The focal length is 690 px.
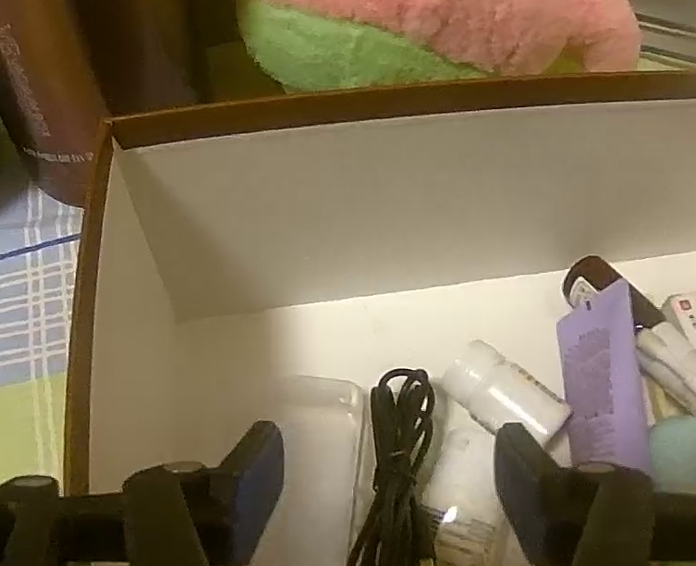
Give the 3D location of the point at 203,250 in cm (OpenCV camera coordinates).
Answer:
(-5.5, -1.2, 26.0)

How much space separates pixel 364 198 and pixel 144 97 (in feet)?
0.429

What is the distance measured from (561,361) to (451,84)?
12.8cm

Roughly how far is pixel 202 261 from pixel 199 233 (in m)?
0.017

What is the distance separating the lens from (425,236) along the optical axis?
0.274 meters

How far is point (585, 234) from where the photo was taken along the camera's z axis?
290 mm

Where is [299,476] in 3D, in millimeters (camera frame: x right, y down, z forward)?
(-19, 74, 258)

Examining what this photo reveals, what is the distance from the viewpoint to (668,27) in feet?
1.276

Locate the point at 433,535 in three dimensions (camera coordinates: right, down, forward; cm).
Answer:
(3.0, 9.1, 23.8)

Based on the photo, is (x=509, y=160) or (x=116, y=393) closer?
(x=116, y=393)

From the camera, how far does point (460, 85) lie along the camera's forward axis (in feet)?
0.706

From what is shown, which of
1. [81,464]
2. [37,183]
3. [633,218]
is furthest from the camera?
[37,183]

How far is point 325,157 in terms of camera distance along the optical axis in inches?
9.07

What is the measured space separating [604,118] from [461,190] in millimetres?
60

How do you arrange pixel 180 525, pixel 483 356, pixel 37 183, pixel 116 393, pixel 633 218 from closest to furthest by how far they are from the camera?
pixel 180 525
pixel 116 393
pixel 483 356
pixel 633 218
pixel 37 183

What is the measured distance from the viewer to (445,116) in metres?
0.222

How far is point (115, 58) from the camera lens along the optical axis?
284mm

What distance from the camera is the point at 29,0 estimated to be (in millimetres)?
242

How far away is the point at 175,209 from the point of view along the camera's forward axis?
239mm

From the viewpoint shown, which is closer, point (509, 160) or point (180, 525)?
point (180, 525)

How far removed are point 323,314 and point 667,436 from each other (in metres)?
0.152

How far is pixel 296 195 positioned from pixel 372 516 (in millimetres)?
118

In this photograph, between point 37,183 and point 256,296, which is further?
point 37,183
